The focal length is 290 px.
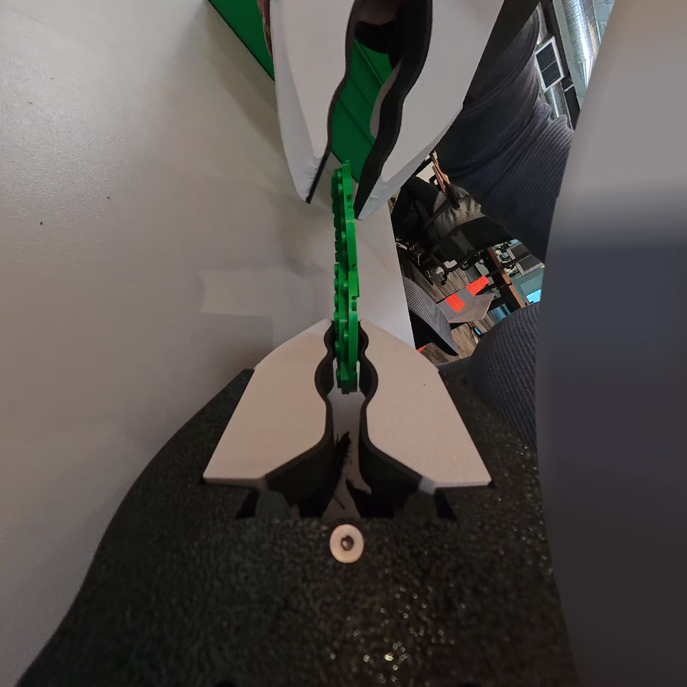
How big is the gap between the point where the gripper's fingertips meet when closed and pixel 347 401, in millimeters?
73

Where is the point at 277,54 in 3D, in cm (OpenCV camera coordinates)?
(-2.1, -9.2, 9.2)

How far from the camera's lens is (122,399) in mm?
102

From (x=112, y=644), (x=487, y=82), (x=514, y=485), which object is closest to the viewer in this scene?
(x=112, y=644)

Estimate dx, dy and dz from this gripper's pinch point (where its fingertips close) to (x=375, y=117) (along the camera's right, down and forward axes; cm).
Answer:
(1.7, -10.9, 0.8)

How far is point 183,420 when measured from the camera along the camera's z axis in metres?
0.114

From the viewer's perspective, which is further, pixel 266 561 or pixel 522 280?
pixel 522 280

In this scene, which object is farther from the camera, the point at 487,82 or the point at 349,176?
the point at 487,82

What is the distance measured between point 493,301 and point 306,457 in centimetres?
302.8

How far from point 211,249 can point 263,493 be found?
0.147 meters

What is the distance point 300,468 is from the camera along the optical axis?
0.067 metres

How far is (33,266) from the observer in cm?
10.0

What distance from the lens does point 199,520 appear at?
56 mm

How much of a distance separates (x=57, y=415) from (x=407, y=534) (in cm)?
10.6

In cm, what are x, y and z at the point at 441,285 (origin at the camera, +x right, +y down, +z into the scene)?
(115.3, -68.8, 340.8)

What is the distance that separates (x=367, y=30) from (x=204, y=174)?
4.88 inches

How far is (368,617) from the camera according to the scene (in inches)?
1.64

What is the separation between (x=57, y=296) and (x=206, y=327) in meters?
0.052

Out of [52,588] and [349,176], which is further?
[349,176]

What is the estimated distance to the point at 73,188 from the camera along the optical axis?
0.399 ft

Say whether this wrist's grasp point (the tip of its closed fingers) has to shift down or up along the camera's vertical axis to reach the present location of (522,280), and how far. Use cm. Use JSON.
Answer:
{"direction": "up", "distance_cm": 70.5}

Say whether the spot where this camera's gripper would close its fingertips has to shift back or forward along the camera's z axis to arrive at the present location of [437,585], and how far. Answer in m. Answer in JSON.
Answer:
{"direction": "back", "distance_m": 0.099}

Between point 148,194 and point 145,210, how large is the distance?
0.51 inches

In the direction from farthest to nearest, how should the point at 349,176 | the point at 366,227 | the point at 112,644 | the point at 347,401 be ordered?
the point at 366,227
the point at 347,401
the point at 349,176
the point at 112,644

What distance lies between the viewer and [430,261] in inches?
105.47

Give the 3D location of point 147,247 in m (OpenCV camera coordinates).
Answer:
(-0.092, -0.045, 0.135)

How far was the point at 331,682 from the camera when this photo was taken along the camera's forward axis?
0.120 feet
